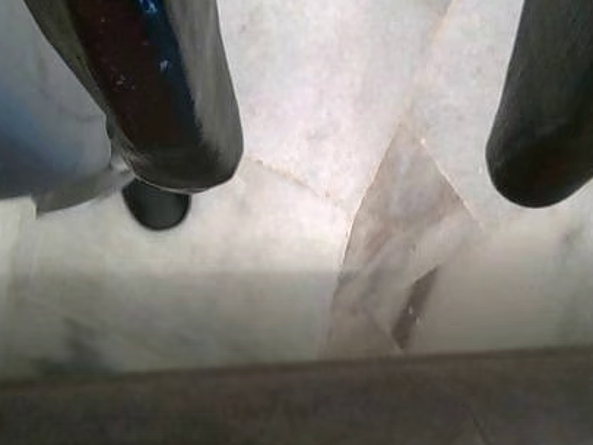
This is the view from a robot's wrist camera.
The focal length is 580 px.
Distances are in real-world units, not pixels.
What is the distance between the point at [127, 66] and the point at [95, 73], measured point to point? -> 0.4 cm.
Could you estimate how far the point at [301, 156] is from the camera? -> 63.8 cm.
From the camera's point of view, is the point at [583, 223] more than 38 cm away? (yes/no) -> Yes.
Between the point at [95, 73] and the point at [478, 10], which is at greater depth? -> The point at [478, 10].
For this image, determine the depth of the point at [263, 194]. -> 63.6 cm.
How far does the point at [127, 66] lie from the point of view of this shot? -> 6.0 cm.
